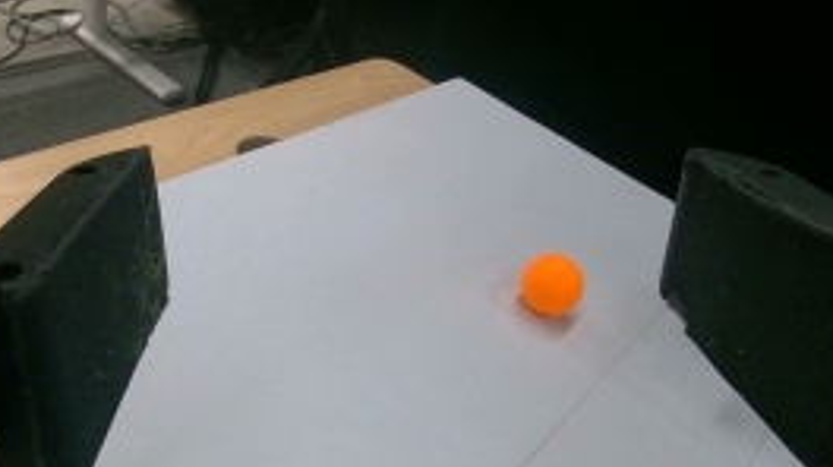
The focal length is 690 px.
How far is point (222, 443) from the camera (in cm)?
32.9
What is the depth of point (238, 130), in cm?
59.1
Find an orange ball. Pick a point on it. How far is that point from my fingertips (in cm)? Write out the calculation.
Where the fingertips would meet: pixel (401, 219), depth ≈ 10.8 cm
Orange ball: pixel (550, 279), depth ≈ 43.3 cm
Forward = object depth - fingertip depth = 43.3 - 10.8 = 32.5 cm
Right of the fingertips ≈ 10.9 cm
Down from the fingertips ≈ 2.3 cm
Total distance = √(forward² + right² + down²) = √(32.5² + 10.9² + 2.3²) = 34.4 cm
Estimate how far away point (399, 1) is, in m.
1.644
